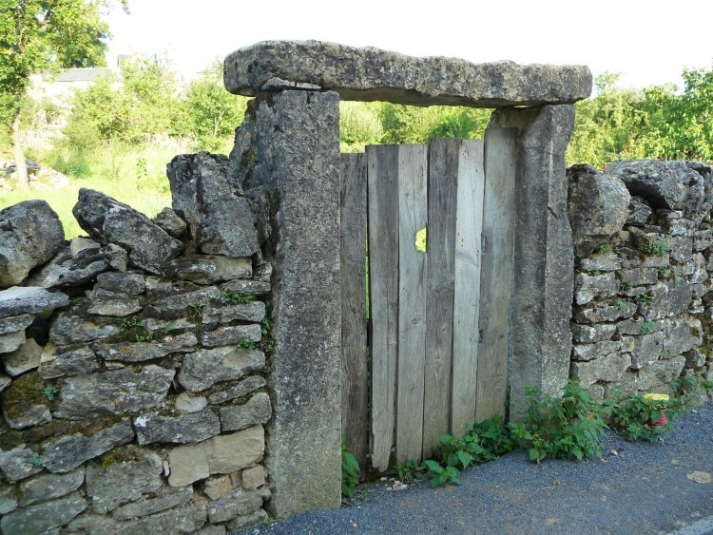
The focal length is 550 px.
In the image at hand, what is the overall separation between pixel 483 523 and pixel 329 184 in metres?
1.90

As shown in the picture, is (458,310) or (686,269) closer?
(458,310)

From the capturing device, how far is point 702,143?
10.8m

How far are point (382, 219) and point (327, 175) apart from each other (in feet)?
1.97

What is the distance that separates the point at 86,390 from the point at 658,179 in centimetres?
382

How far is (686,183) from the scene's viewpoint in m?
4.17

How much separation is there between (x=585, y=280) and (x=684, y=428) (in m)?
1.44

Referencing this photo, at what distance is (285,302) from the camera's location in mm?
2611

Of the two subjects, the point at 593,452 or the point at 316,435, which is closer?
the point at 316,435

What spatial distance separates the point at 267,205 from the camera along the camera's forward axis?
8.63 feet

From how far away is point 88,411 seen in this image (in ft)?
7.36

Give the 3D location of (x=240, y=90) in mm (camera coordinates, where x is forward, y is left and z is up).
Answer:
(2734, 574, 871)

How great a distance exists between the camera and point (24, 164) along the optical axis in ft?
36.5

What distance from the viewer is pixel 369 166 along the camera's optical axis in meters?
3.08

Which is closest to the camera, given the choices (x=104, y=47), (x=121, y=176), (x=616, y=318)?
(x=616, y=318)

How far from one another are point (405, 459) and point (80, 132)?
1542cm

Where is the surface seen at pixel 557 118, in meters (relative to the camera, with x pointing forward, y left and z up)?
(3.34, -1.21, 0.90)

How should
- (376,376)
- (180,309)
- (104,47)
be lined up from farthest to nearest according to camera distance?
(104,47), (376,376), (180,309)

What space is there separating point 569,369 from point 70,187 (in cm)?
1035

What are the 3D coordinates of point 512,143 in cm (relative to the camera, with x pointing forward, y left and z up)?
(351, -99, 78)

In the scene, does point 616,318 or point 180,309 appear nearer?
point 180,309

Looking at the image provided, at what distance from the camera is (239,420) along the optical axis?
255 cm

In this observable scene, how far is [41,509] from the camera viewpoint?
7.08ft
